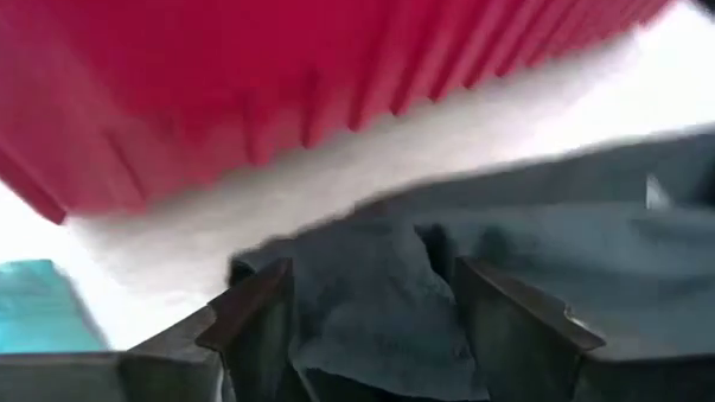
Prompt: 100mm forward along the gripper axis — would that still leave it short of the fabric at pixel (20, 311)? (yes/no)
Response: No

Prompt: left or right to line up w/ the fabric at pixel (20, 311)?
Response: Left

Prompt: Give the vertical distance between the gripper's pointing direction and the fabric at pixel (20, 311) in the hand-mounted camera view. (in millimeters)
Response: 44mm down

